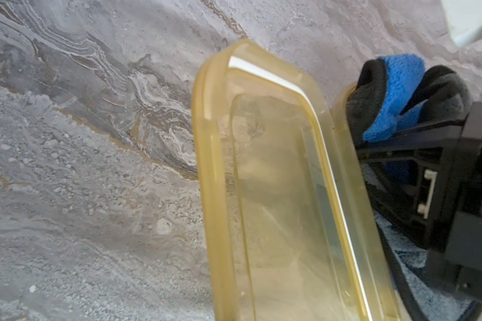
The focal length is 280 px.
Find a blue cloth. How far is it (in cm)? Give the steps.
Pixel: (406, 66)
Opposite edges: (388, 137), (408, 54)
Size in the image = sqrt((408 - 388)**2 + (137 - 54)**2) = 85 px
Physical size ~ 4.8 cm
Depth = focal length * physical size / size in the image = 280 * 4.8 / 85 = 15.8 cm
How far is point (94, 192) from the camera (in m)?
0.176
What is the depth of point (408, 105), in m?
0.177
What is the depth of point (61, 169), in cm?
17.2
